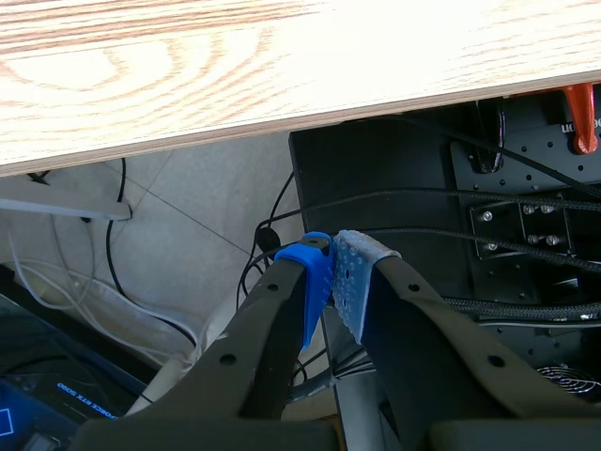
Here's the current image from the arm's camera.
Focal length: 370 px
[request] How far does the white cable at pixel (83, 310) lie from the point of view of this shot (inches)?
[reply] 32.3 inches
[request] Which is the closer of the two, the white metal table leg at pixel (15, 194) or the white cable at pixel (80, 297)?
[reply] The white metal table leg
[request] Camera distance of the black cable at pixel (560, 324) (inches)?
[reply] 13.5 inches
